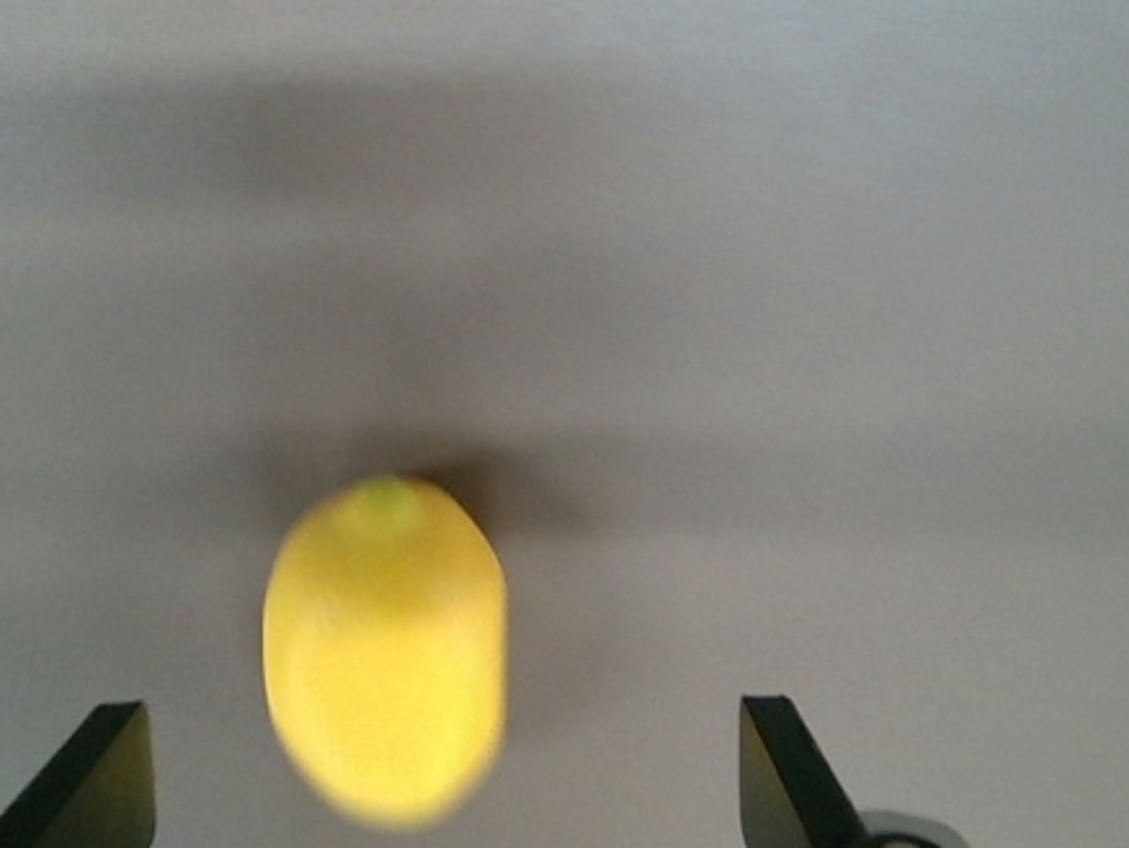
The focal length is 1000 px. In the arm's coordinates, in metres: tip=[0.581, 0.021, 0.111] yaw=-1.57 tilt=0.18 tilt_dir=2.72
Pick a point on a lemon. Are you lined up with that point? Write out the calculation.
Lemon: at (447, 738)
Where the gripper would land: (496, 463)
Gap right in the picture: about -0.009 m
Gap up in the picture: about -0.051 m
Picture right, in the arm's axes = (cos(yaw), sin(yaw)) = (cos(-1.57), sin(-1.57)) = (0.001, -1.000)
Picture up, in the arm's axes = (-sin(yaw), cos(yaw)) = (1.000, 0.001)
Move = gap right * picture right + gap up * picture up = -0.009 * (0.001, -1.000) + (-0.051) * (1.000, 0.001) = (-0.051, 0.009) m
Target = tip + move = (0.581, 0.021) + (-0.051, 0.009) = (0.530, 0.030) m
Distance to move = sqrt((-0.051)^2 + 0.009^2) = 0.052 m
Lined up (within 0.02 m)? 0.052 >= 0.02, so no
